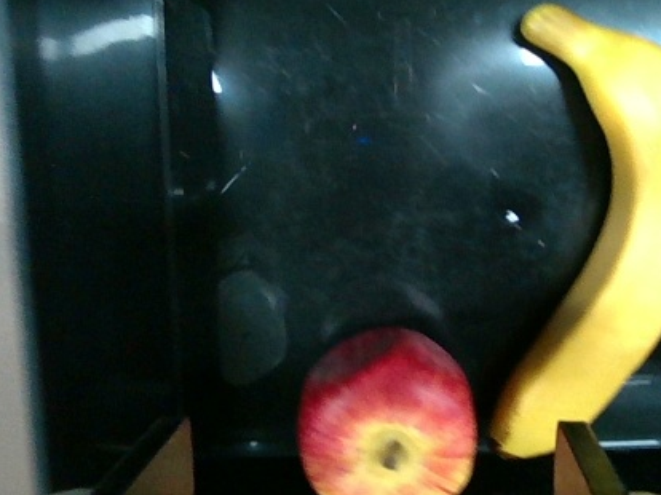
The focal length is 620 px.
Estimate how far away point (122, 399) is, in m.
0.227
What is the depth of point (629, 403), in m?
0.292
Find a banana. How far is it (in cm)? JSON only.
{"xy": [625, 246], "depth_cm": 24.4}
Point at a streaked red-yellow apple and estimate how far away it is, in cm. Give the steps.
Location: (387, 428)
Opposite edges: (299, 441), (472, 413)
Size in the image = √((472 − 299)² + (441 − 413)²) = 175 px
True size ≈ 6.4 cm
Distance from the camera = focal length × true size / size in the image = 620 × 6.4 / 175 = 22.7 cm
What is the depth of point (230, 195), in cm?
26.9
